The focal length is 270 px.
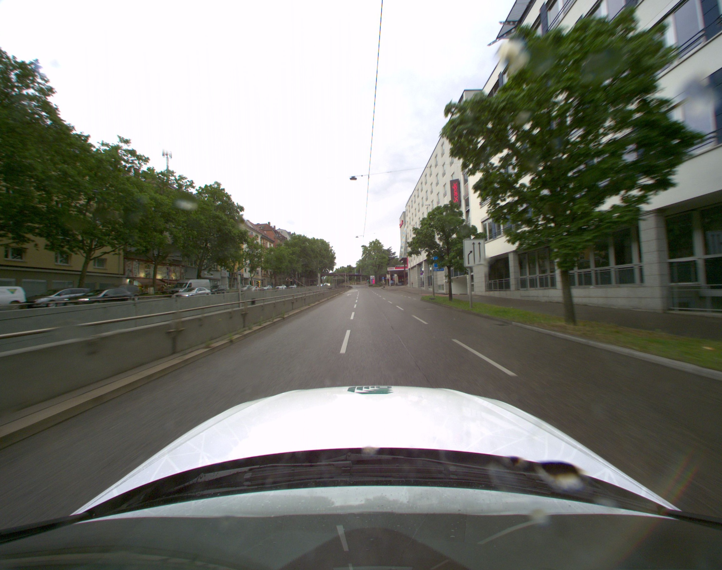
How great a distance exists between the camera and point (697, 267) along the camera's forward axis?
1112 centimetres

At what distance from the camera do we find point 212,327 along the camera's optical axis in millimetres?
7203

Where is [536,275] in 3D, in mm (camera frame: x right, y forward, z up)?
(11622, 18464, 521)

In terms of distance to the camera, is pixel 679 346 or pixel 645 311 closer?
pixel 679 346

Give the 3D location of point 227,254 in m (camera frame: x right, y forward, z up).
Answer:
(-22.76, 44.22, 4.60)

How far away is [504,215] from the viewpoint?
35.5 ft

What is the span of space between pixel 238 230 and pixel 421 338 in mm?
43984

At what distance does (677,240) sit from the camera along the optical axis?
15034 mm

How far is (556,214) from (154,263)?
150 ft

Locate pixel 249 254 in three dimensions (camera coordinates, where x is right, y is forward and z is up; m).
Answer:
(-28.91, 67.03, 7.07)

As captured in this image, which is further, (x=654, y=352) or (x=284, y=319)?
(x=284, y=319)

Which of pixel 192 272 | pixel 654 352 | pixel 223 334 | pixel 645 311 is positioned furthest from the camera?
pixel 192 272

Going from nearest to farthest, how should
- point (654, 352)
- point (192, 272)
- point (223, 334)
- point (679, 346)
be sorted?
point (654, 352)
point (679, 346)
point (223, 334)
point (192, 272)

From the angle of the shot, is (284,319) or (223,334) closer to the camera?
(223,334)

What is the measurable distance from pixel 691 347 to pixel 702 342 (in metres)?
0.67

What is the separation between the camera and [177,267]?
158 ft

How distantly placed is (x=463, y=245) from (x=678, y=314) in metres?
8.80

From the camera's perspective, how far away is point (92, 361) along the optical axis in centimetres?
400

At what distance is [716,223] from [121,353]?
23.5 meters

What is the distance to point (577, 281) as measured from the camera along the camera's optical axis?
15.0m

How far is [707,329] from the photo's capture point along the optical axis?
23.5ft

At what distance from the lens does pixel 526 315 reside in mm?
11131

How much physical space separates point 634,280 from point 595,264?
15.1 feet
